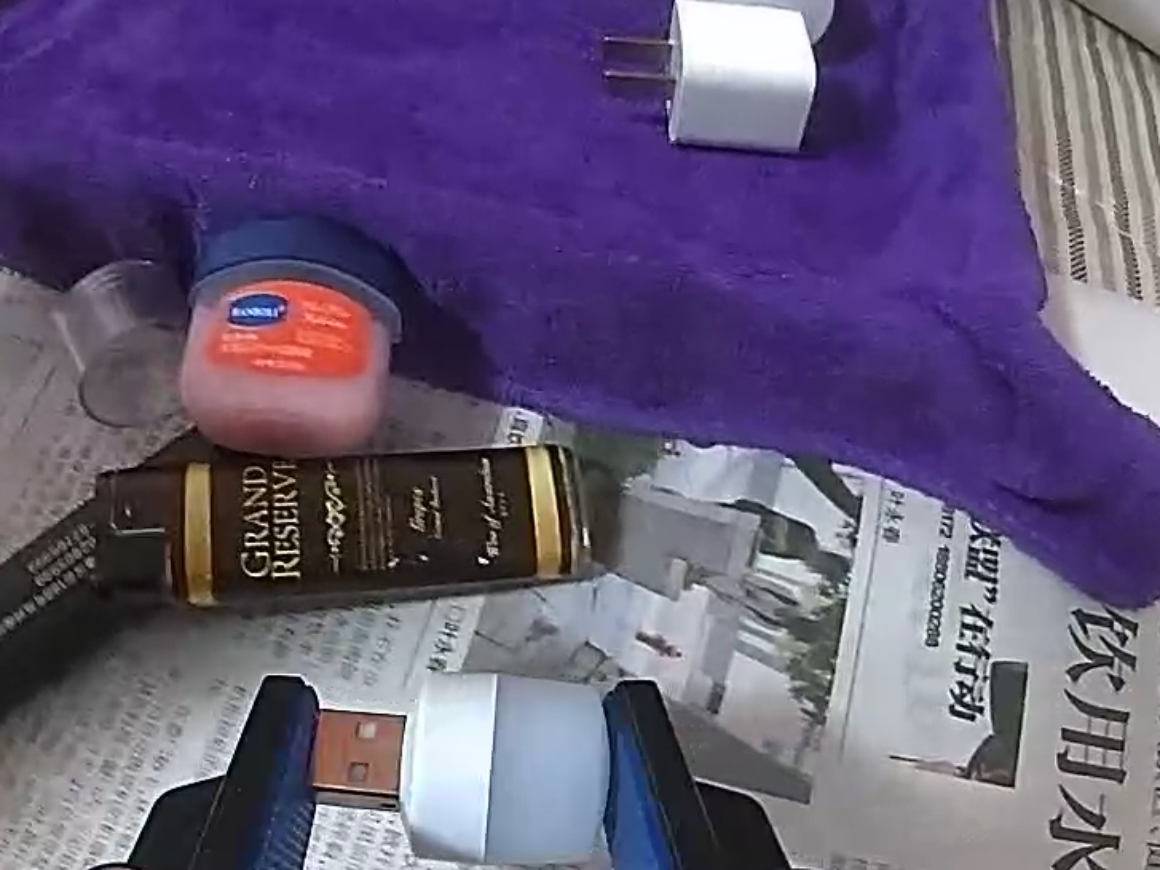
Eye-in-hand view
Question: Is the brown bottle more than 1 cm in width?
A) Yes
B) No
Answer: A

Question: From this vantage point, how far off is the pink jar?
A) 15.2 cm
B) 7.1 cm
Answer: A

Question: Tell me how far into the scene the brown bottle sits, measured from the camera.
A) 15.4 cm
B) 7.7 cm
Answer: A

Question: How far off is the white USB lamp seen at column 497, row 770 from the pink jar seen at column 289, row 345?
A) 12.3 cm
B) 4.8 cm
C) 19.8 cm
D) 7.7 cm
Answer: D

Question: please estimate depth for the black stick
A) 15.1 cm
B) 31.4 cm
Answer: A

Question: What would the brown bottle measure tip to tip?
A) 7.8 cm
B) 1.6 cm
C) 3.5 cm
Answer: A

